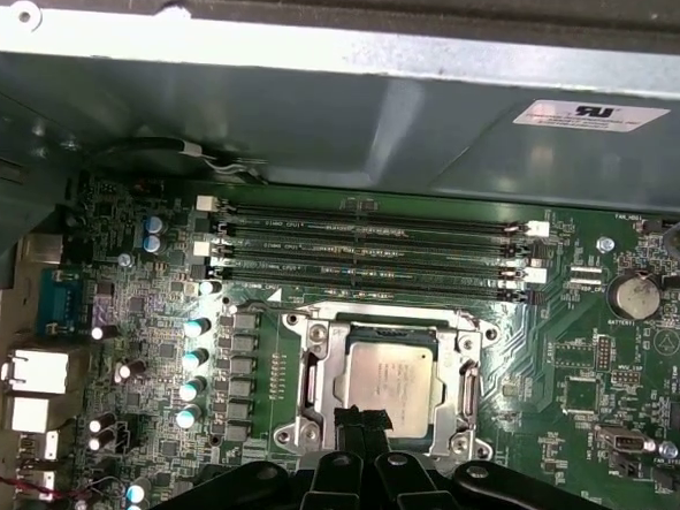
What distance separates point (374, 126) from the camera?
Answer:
134 mm
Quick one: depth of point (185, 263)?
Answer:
217 mm
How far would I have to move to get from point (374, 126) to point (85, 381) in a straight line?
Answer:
176 mm
